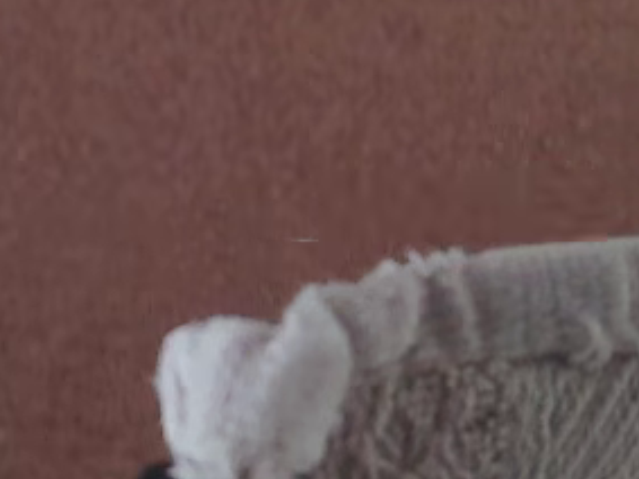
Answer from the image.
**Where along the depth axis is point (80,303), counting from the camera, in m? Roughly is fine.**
Somewhere near 0.23m.

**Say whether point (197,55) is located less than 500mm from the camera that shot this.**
yes

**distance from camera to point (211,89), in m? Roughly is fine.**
Close to 0.24m.

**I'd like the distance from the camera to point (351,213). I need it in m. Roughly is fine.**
0.24m from the camera.

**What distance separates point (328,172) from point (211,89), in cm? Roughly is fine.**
roughly 3cm

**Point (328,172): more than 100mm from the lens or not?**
yes

